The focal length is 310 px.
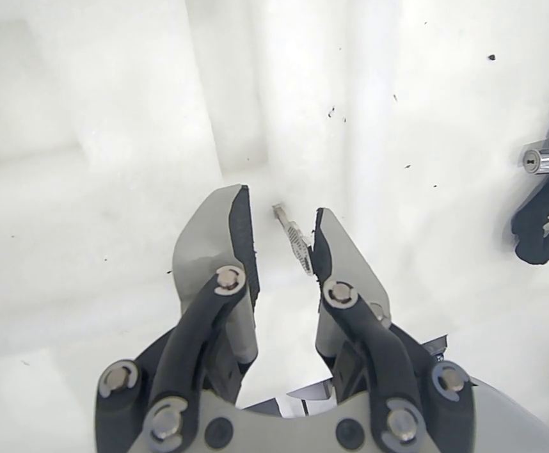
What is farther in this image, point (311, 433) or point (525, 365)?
point (525, 365)

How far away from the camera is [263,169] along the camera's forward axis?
0.16 meters

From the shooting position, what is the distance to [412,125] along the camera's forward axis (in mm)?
172

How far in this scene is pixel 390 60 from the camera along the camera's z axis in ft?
0.48

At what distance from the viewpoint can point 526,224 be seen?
0.775 ft

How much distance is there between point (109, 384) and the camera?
2.83 inches

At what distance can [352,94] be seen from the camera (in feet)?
0.50

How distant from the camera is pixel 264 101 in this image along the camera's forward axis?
0.14 metres

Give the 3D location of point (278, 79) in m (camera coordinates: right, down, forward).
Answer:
(0.002, -0.068, 0.140)

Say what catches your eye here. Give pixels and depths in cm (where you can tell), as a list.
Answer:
- white foam tray (26,206): 14.0 cm
- small key (295,247)

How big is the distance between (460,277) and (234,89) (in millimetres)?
258

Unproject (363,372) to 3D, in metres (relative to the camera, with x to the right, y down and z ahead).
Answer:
(0.021, 0.034, 0.071)

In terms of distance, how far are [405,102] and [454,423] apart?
0.15 metres

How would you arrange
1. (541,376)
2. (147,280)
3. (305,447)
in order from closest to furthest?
1. (305,447)
2. (147,280)
3. (541,376)

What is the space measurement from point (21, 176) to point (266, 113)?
0.368 feet

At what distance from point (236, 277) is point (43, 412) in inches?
10.29

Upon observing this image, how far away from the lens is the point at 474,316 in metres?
0.32

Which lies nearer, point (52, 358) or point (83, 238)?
point (83, 238)
